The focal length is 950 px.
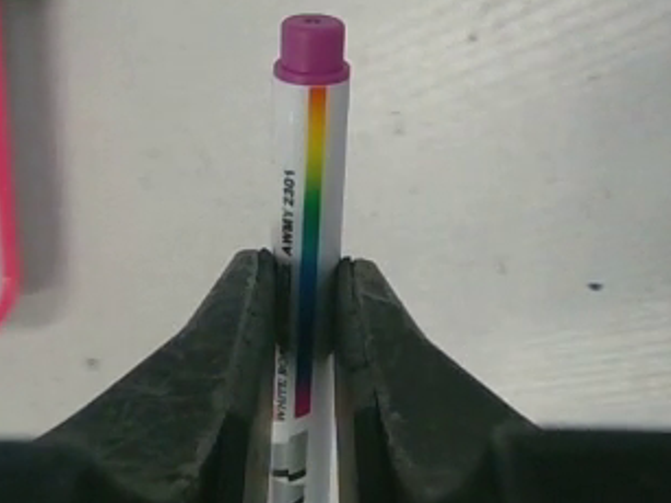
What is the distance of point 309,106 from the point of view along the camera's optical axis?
126 mm

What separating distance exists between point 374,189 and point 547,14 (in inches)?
2.97

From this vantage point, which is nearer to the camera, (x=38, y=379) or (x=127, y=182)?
(x=127, y=182)

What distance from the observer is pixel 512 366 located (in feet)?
0.956

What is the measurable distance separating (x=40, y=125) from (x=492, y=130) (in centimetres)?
17.4

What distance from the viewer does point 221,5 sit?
309 millimetres

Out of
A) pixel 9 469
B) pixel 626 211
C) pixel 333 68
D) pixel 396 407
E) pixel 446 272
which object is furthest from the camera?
pixel 446 272

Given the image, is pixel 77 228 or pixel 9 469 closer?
pixel 9 469

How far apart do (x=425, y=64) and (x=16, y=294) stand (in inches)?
7.54

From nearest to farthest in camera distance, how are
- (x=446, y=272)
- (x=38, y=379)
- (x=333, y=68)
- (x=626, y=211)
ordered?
1. (x=333, y=68)
2. (x=626, y=211)
3. (x=446, y=272)
4. (x=38, y=379)

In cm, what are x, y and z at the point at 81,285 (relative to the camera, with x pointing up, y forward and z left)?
(-1.2, 36.0, 9.6)

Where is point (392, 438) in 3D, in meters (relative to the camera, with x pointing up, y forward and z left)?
(-0.015, 0.077, -0.004)

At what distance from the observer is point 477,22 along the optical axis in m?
0.274

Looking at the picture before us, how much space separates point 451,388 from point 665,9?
0.194m

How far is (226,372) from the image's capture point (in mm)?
95

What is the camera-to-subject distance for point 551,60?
26.7 cm

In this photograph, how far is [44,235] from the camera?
36.1cm

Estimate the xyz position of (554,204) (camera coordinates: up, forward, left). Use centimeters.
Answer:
(1.4, 27.5, -6.3)

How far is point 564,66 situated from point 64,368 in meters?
0.223

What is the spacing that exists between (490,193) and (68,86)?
0.532ft

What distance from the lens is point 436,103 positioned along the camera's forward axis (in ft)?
0.933

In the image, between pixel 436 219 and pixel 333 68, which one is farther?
pixel 436 219

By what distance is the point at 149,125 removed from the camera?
331 millimetres
